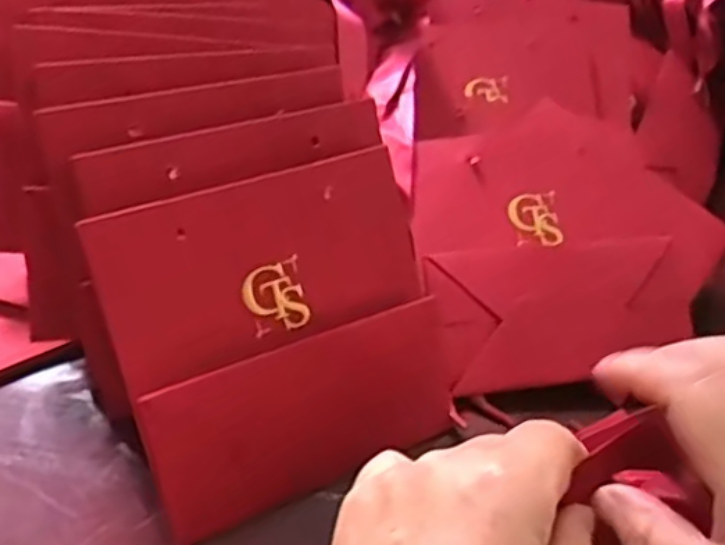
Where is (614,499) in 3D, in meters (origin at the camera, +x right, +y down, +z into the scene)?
(0.092, 0.082, 0.292)

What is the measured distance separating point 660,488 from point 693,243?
0.641ft

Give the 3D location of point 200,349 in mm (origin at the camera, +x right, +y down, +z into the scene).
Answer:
(-67, 32, 331)

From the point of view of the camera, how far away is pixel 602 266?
431 mm

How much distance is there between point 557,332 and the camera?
0.41 m

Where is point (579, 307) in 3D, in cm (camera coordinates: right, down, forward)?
(11.4, 1.9, 42.1)

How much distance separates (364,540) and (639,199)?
0.28 metres

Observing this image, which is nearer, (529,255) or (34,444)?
(34,444)

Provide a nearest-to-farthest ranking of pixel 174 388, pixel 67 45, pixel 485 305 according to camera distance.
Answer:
pixel 174 388
pixel 67 45
pixel 485 305

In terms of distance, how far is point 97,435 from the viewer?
364mm

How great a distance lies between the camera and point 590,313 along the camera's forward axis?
42.2cm

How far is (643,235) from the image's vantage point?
0.44 meters

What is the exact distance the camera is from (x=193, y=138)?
0.35m

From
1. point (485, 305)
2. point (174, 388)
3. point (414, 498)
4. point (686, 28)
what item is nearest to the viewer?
point (414, 498)

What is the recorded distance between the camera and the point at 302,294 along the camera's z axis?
0.35 m

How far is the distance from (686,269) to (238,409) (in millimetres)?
252

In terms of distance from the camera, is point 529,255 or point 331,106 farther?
point 529,255

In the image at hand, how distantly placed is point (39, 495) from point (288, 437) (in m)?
0.11

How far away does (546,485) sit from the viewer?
250mm

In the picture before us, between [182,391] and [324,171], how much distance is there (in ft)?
0.37

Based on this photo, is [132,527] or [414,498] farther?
[132,527]

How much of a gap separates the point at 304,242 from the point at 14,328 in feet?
0.49

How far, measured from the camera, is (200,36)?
393mm
